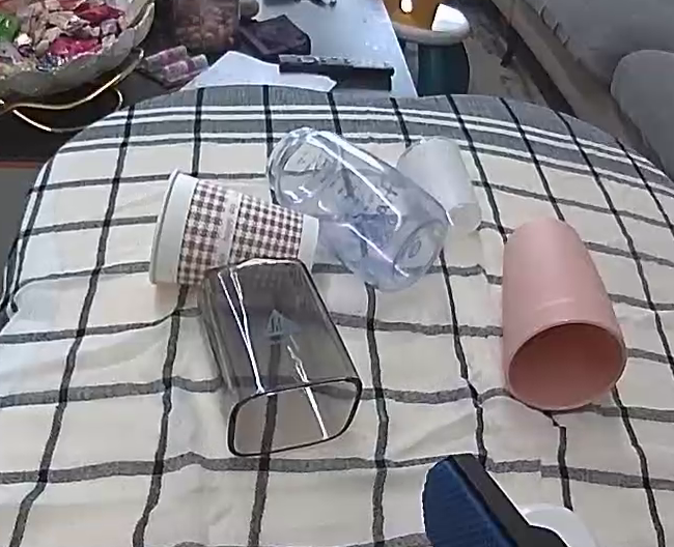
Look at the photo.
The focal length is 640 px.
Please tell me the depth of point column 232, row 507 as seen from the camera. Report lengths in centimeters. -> 29.5 cm
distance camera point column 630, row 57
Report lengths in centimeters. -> 114.1 cm
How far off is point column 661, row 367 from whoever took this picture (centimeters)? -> 40.1 cm
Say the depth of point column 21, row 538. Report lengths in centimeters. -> 25.9 cm
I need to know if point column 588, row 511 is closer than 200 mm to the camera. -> no
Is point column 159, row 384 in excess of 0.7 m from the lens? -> no
